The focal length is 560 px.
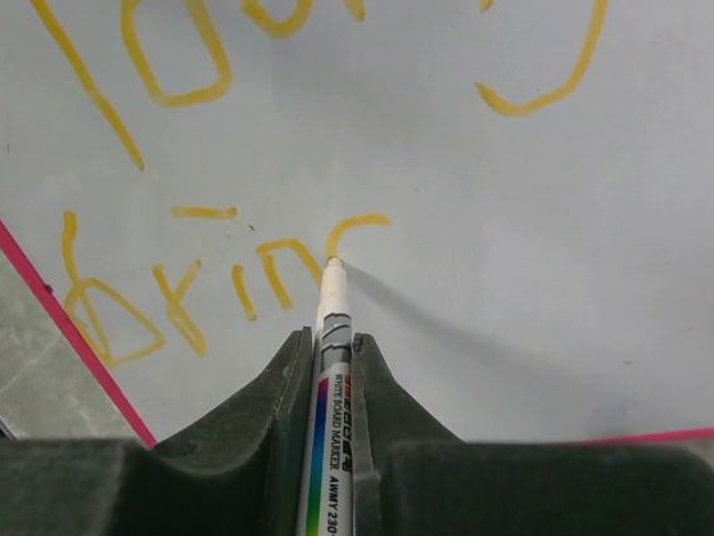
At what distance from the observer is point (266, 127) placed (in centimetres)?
15.9

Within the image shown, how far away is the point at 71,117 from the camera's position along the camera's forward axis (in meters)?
0.16

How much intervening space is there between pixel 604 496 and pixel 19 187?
0.616ft

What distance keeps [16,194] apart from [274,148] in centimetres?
8.4

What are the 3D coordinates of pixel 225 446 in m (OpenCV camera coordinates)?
(-0.018, 0.024, 0.076)

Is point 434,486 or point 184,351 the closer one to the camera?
point 434,486

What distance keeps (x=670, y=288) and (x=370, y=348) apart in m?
0.13

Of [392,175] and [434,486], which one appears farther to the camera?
[392,175]

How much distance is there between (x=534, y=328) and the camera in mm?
210

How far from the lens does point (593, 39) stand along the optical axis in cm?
14.2

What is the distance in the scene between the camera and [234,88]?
0.496 ft

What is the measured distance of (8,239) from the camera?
0.605ft

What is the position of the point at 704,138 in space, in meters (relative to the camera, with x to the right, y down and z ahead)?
(0.100, -0.037, 0.159)

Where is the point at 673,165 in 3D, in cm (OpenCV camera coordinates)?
(9.4, -3.1, 16.5)

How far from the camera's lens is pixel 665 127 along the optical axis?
0.16 meters

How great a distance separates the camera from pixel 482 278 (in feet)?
0.64

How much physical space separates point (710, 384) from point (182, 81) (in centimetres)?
23.4

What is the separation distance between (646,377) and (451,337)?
0.09m

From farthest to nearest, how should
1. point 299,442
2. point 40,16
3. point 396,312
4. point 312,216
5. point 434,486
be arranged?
point 396,312
point 312,216
point 40,16
point 299,442
point 434,486

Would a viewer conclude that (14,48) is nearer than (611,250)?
Yes

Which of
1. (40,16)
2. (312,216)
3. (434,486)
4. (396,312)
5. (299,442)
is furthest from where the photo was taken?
(396,312)

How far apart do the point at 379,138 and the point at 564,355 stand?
0.12 meters

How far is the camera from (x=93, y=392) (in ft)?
1.06
